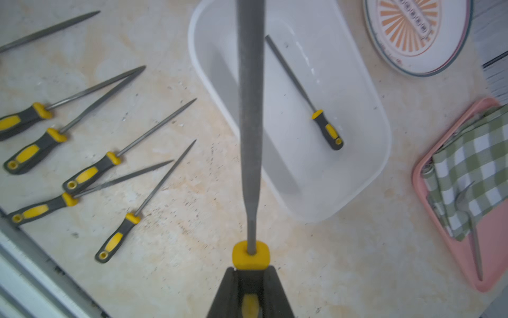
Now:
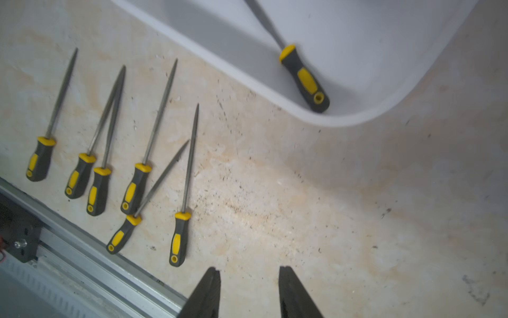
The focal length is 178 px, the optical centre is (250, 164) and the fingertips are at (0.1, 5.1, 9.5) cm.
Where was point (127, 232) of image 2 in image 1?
[52, 209]
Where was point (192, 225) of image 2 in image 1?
[136, 229]
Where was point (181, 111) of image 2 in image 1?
[178, 136]
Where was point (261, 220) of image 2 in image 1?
[200, 246]
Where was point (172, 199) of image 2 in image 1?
[128, 199]
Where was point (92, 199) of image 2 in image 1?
[23, 157]
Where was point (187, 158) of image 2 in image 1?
[164, 173]
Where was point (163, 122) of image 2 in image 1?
[157, 133]
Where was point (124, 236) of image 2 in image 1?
[45, 212]
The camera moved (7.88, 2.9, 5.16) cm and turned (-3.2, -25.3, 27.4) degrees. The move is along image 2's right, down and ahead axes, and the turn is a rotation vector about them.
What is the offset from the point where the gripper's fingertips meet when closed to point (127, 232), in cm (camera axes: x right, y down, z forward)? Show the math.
Match in image 1: (52, 209)
Lens distortion: small
Without the rotation = (52, 209) rotated by (3.2, 25.3, -27.4) degrees = (201, 236)
Disparity in x = 201 - 127 = 74 px
Pixels from centre = 201 - 250 = -49 px
Depth = (focal length * move right - pixels from centre * move ahead) / disparity = (178 * 7.88 - (-49) * 5.16) / 74 = (1402.64 - (-252.84)) / 74 = 1655.48 / 74 = 22.4 cm
Right of the camera: about -15.5 cm
Down from the camera: about 7.9 cm
Offset = (right, down, depth) - fingertips = (-15.5, 7.9, 22.4) - (0.1, 5.1, 9.5) = (-15.6, 2.8, 12.9) cm
Between the fingers? no
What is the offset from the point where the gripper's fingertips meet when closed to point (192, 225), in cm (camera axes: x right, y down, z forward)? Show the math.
Match in image 1: (136, 229)
Lens distortion: small
Without the rotation = (136, 229) rotated by (3.2, 25.3, -27.4) degrees = (258, 233)
Disparity in x = 258 - 192 = 66 px
Pixels from centre = 258 - 250 = 8 px
Depth = (focal length * move right - pixels from centre * move ahead) / disparity = (178 * 7.88 - 8 * 5.16) / 66 = (1402.64 - 41.28) / 66 = 1361.36 / 66 = 20.6 cm
Right of the camera: about -6.8 cm
Down from the camera: about 6.5 cm
Offset = (right, down, depth) - fingertips = (-6.8, 6.5, 20.6) - (0.1, 5.1, 9.5) = (-6.9, 1.4, 11.1) cm
Between the fingers? no
